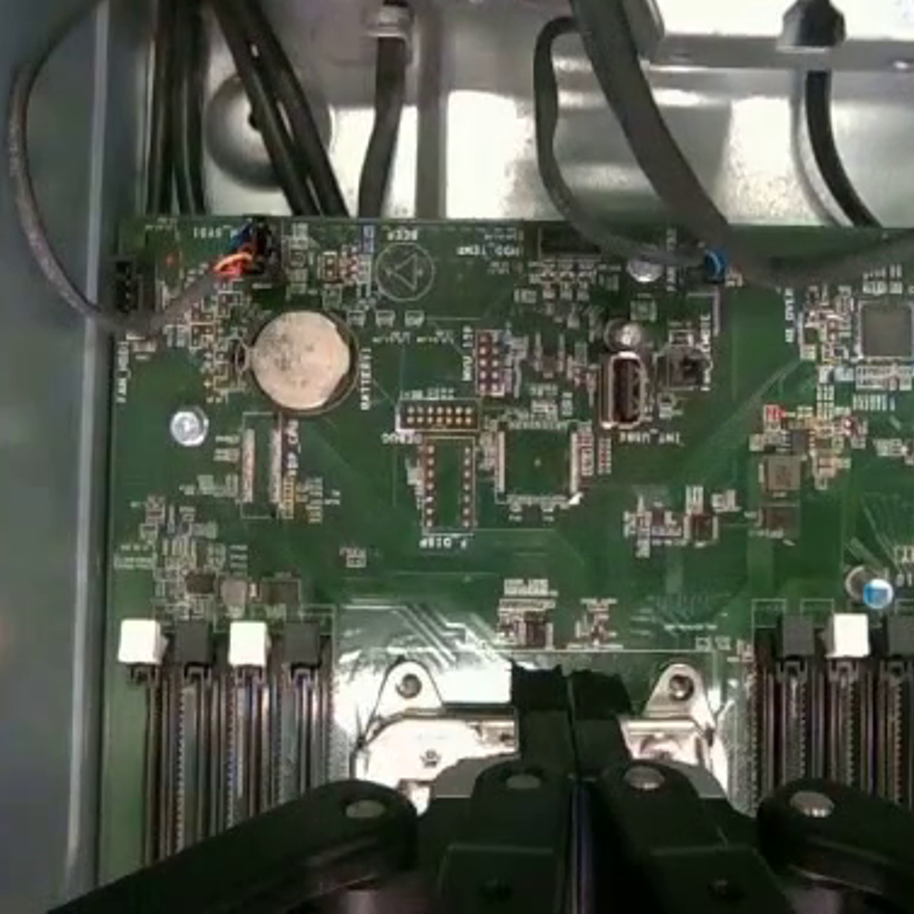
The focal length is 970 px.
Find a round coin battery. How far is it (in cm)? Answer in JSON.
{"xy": [301, 364], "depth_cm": 19.6}
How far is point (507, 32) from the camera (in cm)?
22.1
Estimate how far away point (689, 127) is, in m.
0.221
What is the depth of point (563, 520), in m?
0.202
